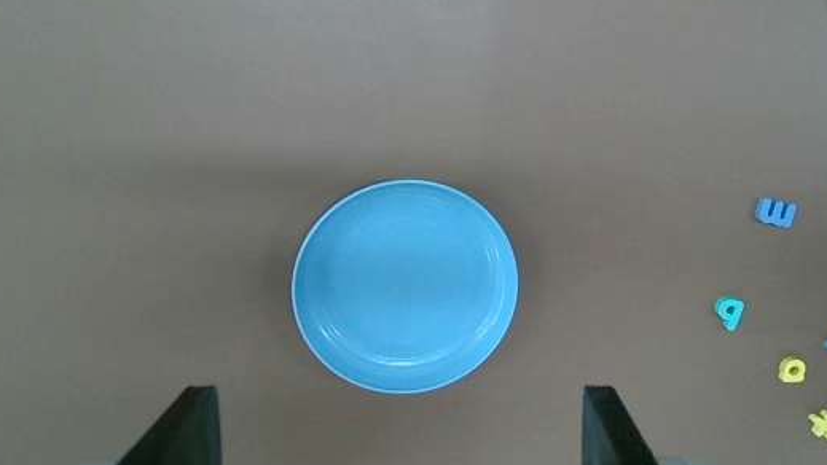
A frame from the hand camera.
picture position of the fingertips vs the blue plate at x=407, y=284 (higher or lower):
lower
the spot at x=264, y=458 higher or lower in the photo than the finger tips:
lower
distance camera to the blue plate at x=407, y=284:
55.8 cm
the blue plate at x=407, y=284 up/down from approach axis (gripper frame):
down 7.9 cm
